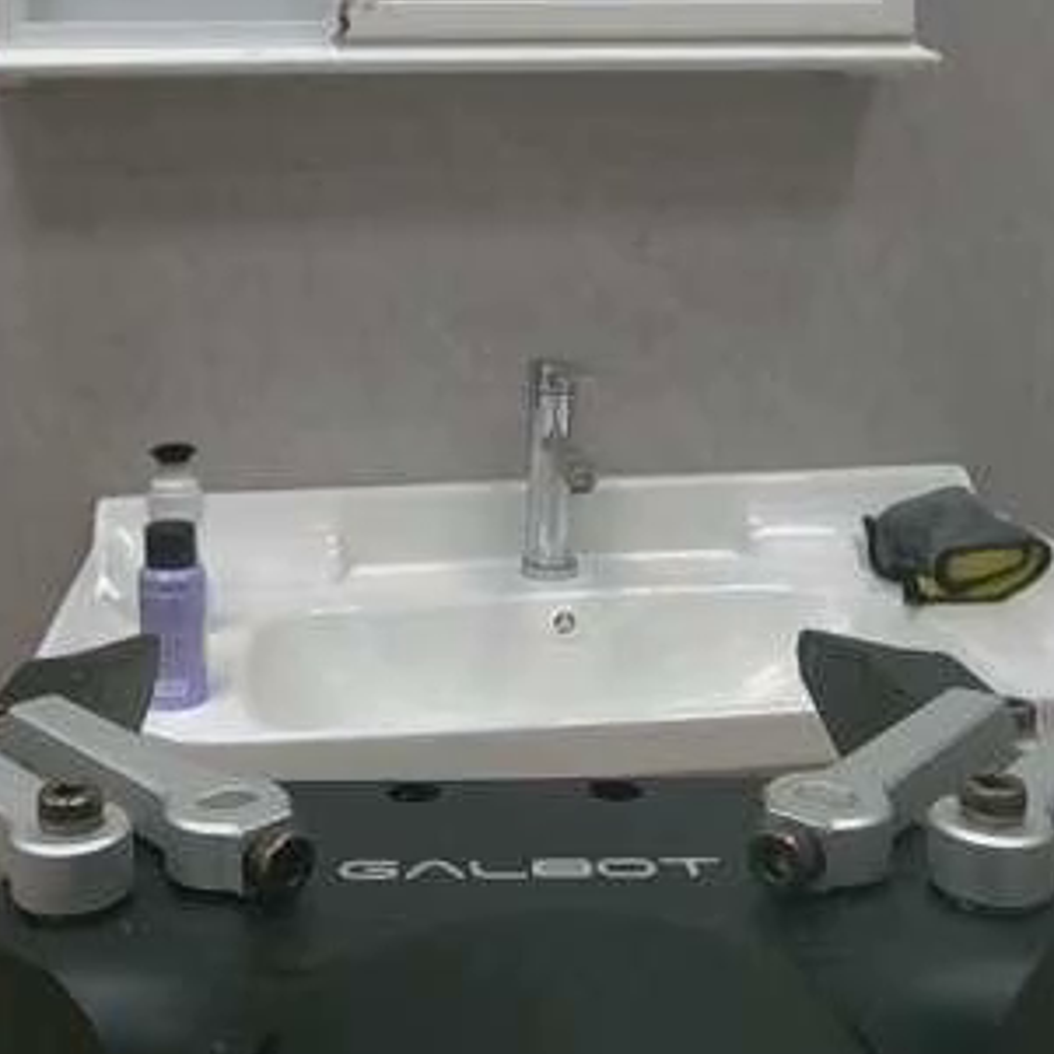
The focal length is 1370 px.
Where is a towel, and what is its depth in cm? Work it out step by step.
Location: (957, 548)
Opposite edges: (866, 546), (1048, 546)
Apparent size = 1048 - 866 = 182 px
Physical size ≈ 14.8 cm
Depth = focal length · physical size / apparent size = 1370 · 14.8 / 182 = 111.4 cm
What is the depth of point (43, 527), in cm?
122.3
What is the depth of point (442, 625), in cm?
113.6
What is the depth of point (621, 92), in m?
1.23
